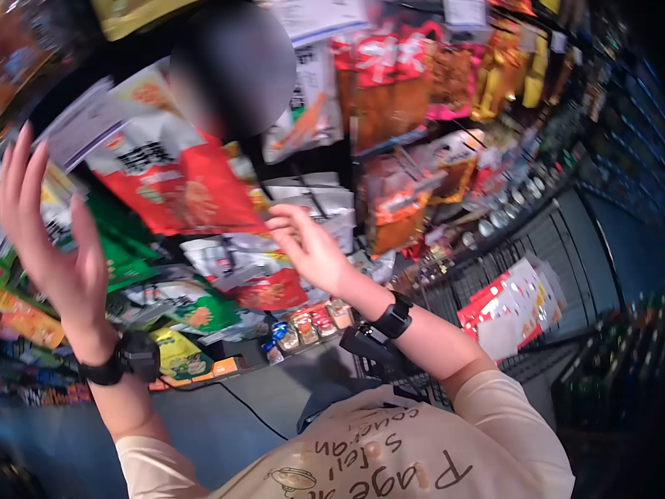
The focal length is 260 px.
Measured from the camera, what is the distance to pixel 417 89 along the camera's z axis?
34.3 centimetres

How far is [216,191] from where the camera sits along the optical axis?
24.8 cm

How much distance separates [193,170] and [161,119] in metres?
0.068

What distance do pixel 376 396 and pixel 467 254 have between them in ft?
3.314

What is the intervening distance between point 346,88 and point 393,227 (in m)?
0.330

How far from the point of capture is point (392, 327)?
0.933 ft

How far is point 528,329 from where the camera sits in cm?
58.6

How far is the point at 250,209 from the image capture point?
29.5 cm

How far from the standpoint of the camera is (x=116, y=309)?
452 mm

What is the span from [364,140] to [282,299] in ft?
1.293

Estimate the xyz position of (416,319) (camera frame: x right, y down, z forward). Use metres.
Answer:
(0.101, 0.082, 0.284)

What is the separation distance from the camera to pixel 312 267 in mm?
283

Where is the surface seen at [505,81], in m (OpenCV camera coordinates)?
(0.399, -0.354, 0.371)

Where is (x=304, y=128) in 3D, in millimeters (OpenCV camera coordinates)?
(-40, -186, 362)

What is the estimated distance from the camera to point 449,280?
46.88 inches

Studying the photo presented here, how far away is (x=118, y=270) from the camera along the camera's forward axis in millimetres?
274

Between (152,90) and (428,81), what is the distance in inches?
15.79
